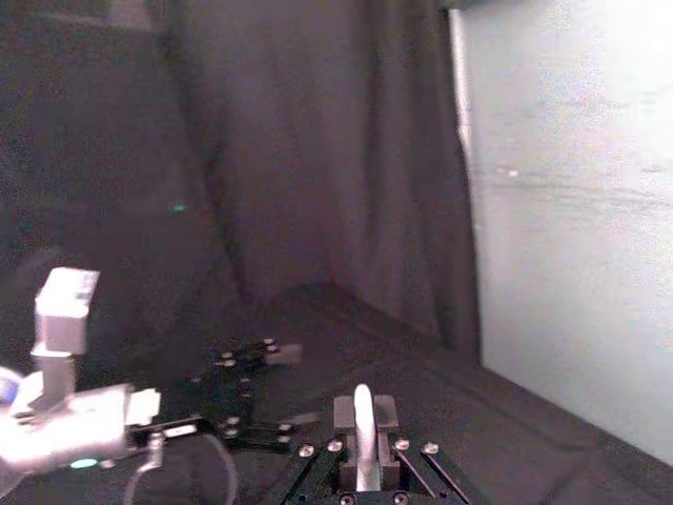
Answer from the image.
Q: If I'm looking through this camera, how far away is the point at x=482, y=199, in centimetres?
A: 82.3 cm
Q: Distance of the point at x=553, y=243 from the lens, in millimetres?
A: 719 mm
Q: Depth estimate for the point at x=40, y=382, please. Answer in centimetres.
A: 29.1 cm
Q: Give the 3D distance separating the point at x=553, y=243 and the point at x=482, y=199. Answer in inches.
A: 6.5 in
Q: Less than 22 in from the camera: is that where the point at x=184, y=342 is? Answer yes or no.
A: no
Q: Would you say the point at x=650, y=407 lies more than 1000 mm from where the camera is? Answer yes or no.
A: no
